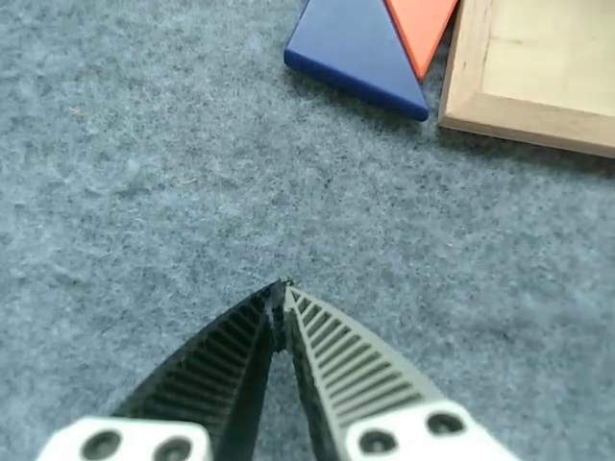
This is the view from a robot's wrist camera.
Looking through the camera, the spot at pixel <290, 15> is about 14 centimeters away.
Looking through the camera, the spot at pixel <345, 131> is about 14 centimeters away.
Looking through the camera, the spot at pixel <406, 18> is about 13 centimeters away.
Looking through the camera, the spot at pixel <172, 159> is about 14 centimeters away.
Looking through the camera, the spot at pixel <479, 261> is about 13 centimeters away.
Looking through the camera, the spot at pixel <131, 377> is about 13 centimeters away.
